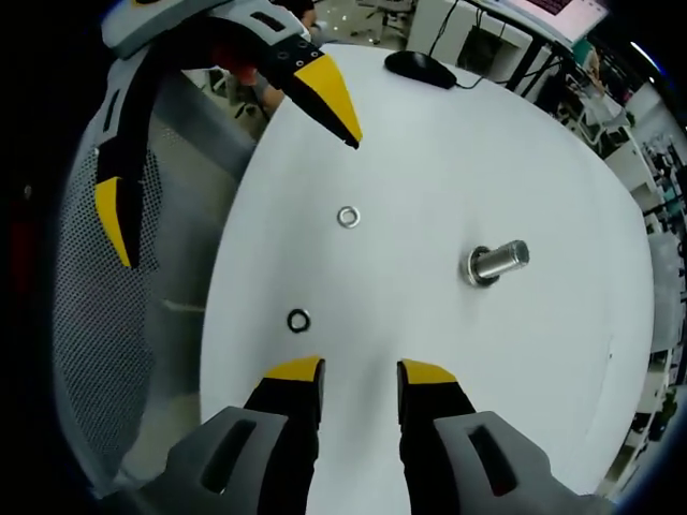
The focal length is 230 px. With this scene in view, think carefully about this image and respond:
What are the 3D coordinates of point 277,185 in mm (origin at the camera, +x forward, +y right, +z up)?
(197, -70, 73)

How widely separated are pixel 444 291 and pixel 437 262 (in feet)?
0.084

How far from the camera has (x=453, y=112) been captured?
0.232m

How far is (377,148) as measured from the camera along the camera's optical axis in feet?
0.688

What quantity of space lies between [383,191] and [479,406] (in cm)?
22.2

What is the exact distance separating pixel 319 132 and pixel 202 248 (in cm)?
17.0

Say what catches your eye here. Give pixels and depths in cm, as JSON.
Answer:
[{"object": "bolt", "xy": [496, 261], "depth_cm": 14.1}]

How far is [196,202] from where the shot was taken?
18.1 centimetres

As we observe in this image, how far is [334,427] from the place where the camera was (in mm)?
152

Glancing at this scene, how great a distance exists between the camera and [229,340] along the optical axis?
16.5 centimetres

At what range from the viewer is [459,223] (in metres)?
0.194

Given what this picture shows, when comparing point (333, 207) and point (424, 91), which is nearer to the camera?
point (333, 207)

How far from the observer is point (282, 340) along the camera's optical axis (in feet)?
0.549

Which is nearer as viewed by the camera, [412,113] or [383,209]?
[383,209]

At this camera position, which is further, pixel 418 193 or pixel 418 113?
pixel 418 113

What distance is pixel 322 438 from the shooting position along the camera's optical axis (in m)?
0.149

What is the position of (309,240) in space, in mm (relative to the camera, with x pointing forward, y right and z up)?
(186, -35, 18)

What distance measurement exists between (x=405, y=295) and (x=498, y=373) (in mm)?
125
